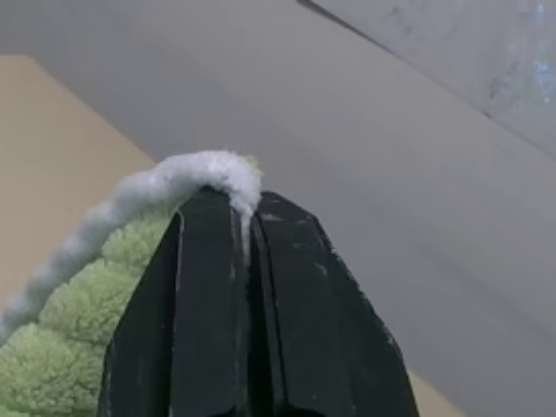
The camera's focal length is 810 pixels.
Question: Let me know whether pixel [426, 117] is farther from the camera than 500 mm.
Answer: Yes

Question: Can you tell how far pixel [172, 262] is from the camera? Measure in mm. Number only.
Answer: 108

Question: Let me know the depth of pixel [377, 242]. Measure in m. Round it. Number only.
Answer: 1.29

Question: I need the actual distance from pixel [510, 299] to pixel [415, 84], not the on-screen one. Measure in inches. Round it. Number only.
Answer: 13

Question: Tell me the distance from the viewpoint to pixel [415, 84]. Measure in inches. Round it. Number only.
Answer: 49

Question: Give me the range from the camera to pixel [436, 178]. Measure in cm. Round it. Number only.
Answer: 124

